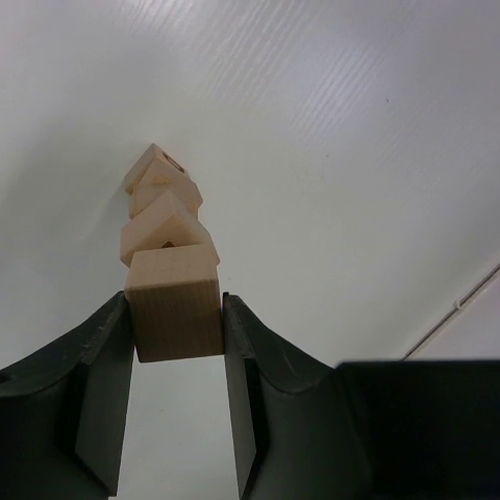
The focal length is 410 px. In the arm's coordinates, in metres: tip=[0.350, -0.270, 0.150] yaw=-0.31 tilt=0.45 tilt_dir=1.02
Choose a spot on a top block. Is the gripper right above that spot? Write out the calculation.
Top block: at (174, 314)
Where the gripper would land: (178, 301)
Error right in the picture ≈ -0.002 m
Error up in the picture ≈ 0.004 m
Picture right, in the arm's axes = (cos(yaw), sin(yaw)) = (cos(-0.31), sin(-0.31)) = (0.952, -0.305)
Picture up, in the arm's axes = (-sin(yaw), cos(yaw)) = (0.305, 0.952)
Move = error right · picture right + error up · picture up = -0.002 · (0.952, -0.305) + 0.004 · (0.305, 0.952) = (-0.001, 0.004) m
New position = tip + move = (0.350, -0.270) + (-0.001, 0.004) = (0.349, -0.266) m
Distance to move = √((-0.001)² + 0.004²) = 0.004 m
Lined up (within 0.02 m)? 0.004 < 0.02, so yes
